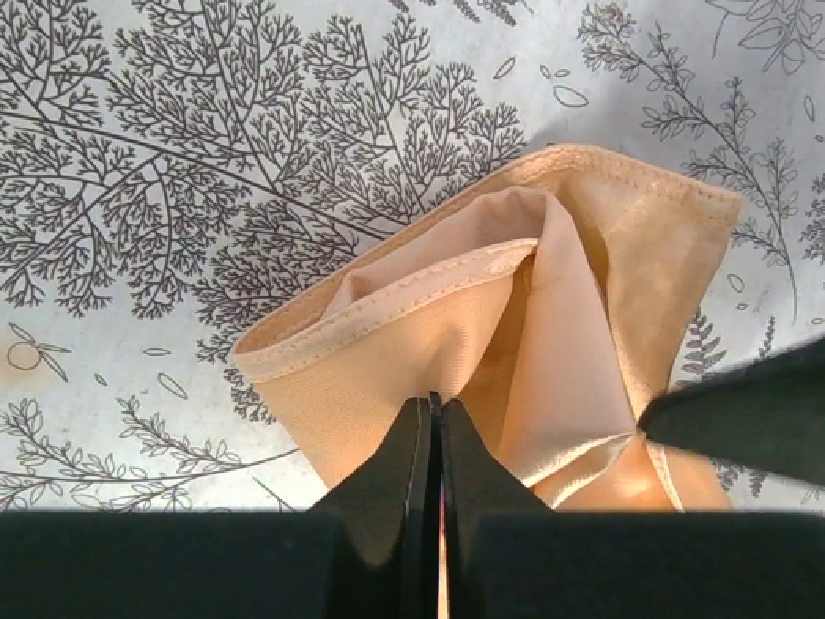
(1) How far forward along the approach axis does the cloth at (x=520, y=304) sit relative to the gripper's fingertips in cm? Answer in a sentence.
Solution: The axial distance from the jaws to the cloth at (x=520, y=304) is 2.5 cm.
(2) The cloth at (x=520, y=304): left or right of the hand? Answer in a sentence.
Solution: To reach the cloth at (x=520, y=304), the hand has to go right.
